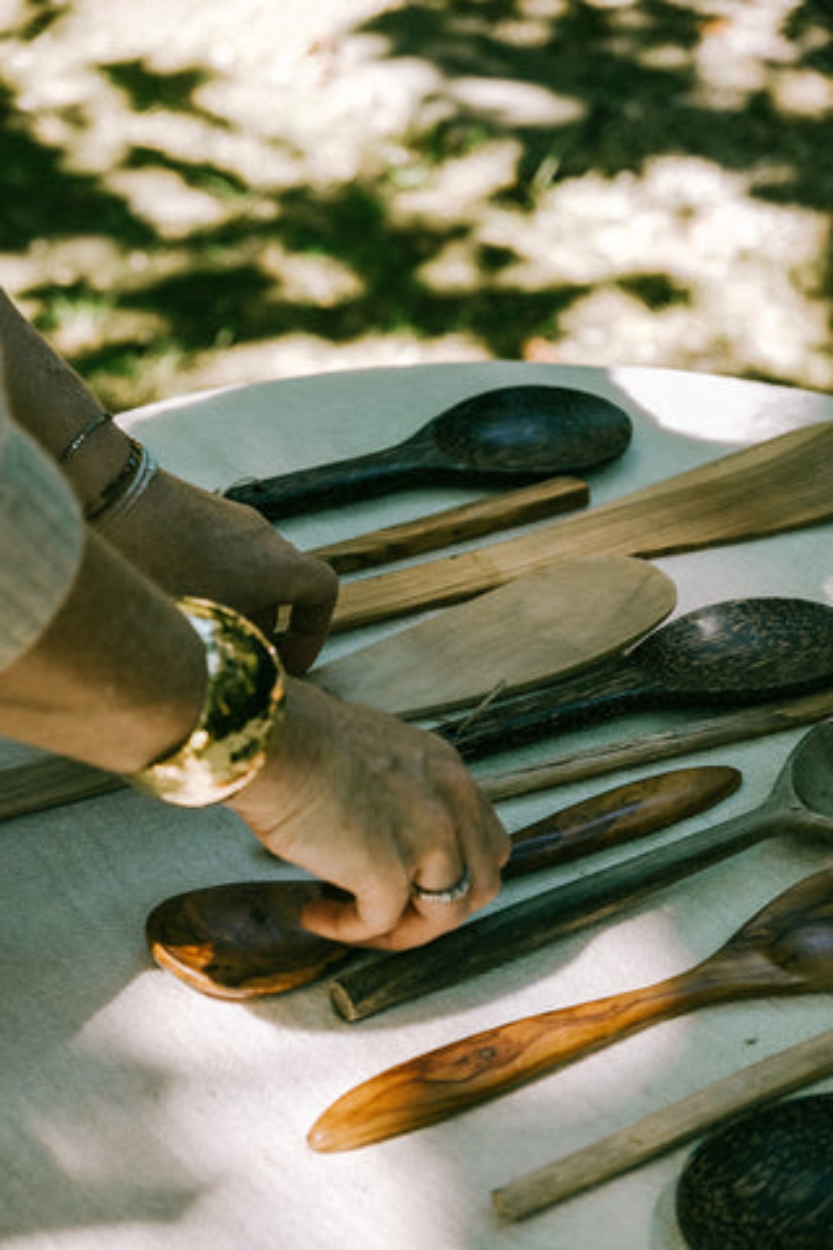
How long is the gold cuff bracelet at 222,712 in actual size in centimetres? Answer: 6.0 centimetres
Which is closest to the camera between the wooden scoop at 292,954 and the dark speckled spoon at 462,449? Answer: the wooden scoop
